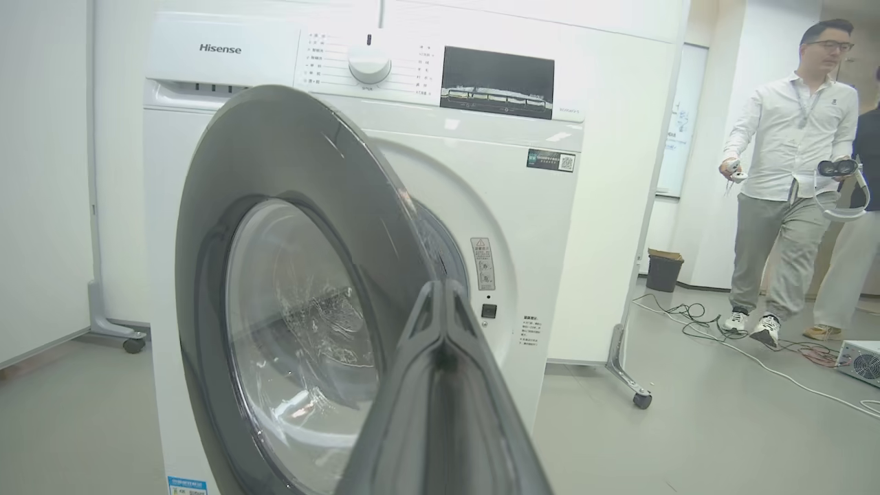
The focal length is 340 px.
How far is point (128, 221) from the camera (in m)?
1.08
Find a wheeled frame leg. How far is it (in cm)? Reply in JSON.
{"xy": [643, 397], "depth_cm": 110.9}
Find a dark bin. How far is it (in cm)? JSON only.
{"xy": [664, 262], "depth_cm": 298.5}
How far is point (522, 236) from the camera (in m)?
0.48
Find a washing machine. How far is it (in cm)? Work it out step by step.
Pixel: (414, 122)
Opposite edges: (148, 253), (564, 253)
Apparent size = 564 - 148 = 416 px
Actual size ≈ 57.7 cm
Distance = focal length × actual size / apparent size = 340 × 57.7 / 416 = 47.2 cm
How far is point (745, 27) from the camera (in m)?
2.48
